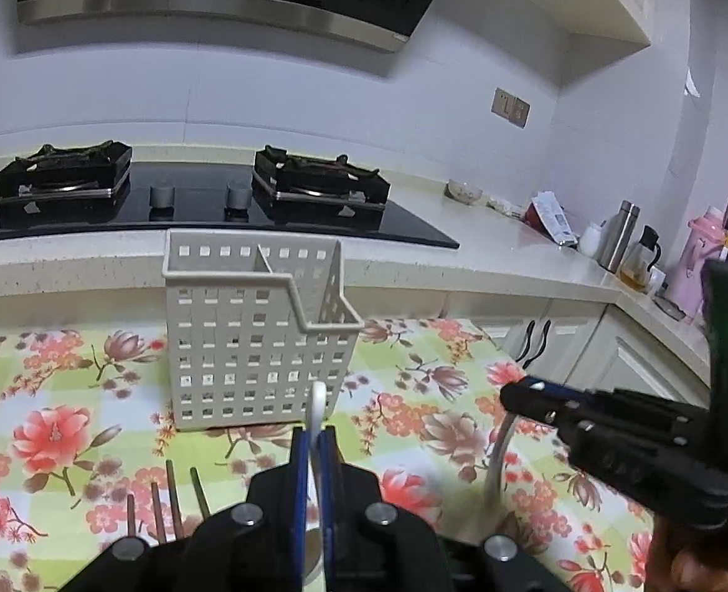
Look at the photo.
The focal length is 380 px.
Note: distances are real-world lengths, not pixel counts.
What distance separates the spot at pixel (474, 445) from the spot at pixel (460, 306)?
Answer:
295 millimetres
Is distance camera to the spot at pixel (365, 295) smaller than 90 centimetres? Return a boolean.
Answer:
true
